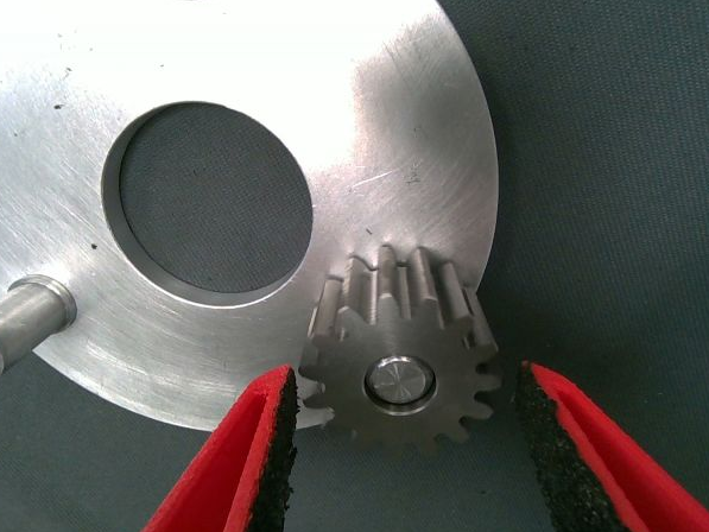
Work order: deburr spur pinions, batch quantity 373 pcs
Operator: How far would I have to move to get from the surface at x=118, y=348 to the disc near x=375, y=119 in a straight line in centimeters? Format: JSON
Robot: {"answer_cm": 9.1}
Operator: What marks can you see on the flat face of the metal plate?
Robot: It has fine scratches and a few small dark specks.
Operator: The planetary gear near x=400, y=350 to the surface at x=670, y=437, how far in centimeters? Format: JSON
Robot: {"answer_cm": 10.9}
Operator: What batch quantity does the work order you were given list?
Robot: The work order lists a batch quantity of 373 pcs.
Operator: What's the distance to the planetary gear near x=400, y=350 from the camera position in centimeters? Format: JSON
Robot: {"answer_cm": 8.9}
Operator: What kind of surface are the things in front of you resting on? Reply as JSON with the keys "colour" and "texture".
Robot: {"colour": "dark grey", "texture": "fine woven"}
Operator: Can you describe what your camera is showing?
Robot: A toothed metal gear sits on a round metal plate with a big hole and another post, with two red and black gripper fingers reaching in from the bottom.
Operator: i need the depth for the surface at x=150, y=21
(in centimeters) Format: JSON
Robot: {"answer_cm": 9.3}
